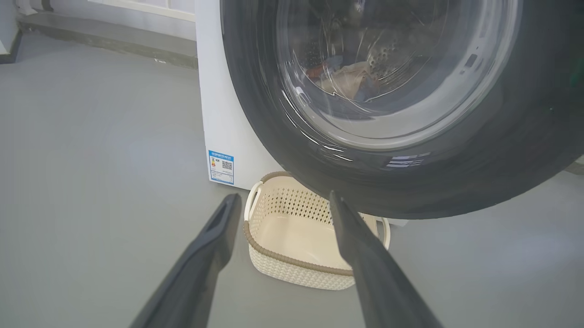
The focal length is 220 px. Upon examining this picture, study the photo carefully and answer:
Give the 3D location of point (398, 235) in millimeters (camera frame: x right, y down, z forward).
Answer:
(295, 208, 609)

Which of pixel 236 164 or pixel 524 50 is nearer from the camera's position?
pixel 524 50

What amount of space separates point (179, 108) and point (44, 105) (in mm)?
451

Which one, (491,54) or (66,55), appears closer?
(491,54)

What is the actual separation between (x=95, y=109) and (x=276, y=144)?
793mm

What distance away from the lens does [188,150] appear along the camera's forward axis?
2.340ft

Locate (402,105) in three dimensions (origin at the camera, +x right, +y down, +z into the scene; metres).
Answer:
(0.209, -0.102, 0.415)

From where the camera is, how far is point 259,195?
485 millimetres

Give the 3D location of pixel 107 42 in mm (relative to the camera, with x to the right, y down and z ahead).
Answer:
(-943, -611, 1108)

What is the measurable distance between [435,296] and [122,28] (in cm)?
180.1

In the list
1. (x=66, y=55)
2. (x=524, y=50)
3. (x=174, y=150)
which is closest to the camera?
(x=524, y=50)

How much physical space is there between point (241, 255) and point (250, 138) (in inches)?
10.22

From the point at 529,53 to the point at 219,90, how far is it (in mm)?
488

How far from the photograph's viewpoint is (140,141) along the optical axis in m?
0.706

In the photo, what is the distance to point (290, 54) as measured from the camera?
38.6 centimetres

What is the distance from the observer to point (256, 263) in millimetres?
445

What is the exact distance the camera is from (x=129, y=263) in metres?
0.434

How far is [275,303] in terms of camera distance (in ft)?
1.412

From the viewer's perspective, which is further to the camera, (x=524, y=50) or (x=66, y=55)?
(x=66, y=55)

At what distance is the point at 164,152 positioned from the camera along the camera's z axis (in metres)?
0.686

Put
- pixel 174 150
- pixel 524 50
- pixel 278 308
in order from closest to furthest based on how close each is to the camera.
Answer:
pixel 524 50
pixel 278 308
pixel 174 150

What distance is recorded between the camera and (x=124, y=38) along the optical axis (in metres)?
1.113

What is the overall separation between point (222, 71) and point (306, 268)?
14.97 inches
